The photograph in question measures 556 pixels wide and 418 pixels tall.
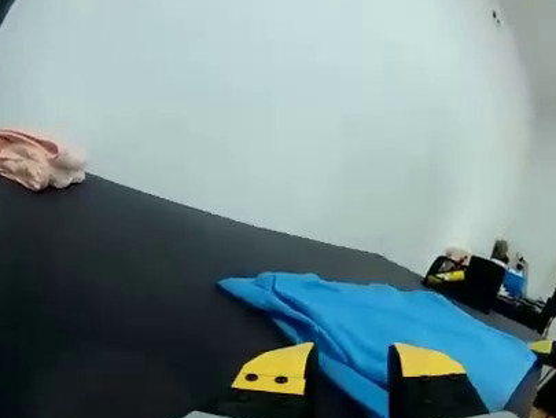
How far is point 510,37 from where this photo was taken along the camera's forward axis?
1.184 meters

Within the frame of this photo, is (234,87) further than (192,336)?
Yes

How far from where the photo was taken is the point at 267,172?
0.715 m

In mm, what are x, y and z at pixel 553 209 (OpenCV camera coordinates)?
(2295, -16, 1626)

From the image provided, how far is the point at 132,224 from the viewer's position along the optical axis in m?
0.369

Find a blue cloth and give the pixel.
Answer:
(382, 314)

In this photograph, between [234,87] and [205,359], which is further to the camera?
[234,87]

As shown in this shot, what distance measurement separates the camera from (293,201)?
777mm

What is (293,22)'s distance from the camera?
613mm

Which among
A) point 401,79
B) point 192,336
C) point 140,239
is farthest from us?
point 401,79

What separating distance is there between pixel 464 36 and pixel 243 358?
1.440m

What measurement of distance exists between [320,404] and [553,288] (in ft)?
8.657

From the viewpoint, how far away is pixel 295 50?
644mm

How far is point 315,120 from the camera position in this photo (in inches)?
28.87

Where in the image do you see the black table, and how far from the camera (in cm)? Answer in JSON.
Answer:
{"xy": [107, 286], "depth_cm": 20.4}

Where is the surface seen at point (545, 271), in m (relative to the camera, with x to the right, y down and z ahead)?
(2.181, 0.526, 1.602)

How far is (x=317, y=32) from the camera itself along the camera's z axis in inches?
25.62

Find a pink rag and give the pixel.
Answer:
[25, 156]

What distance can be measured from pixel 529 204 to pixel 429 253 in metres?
1.555

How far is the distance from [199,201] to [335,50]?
522mm
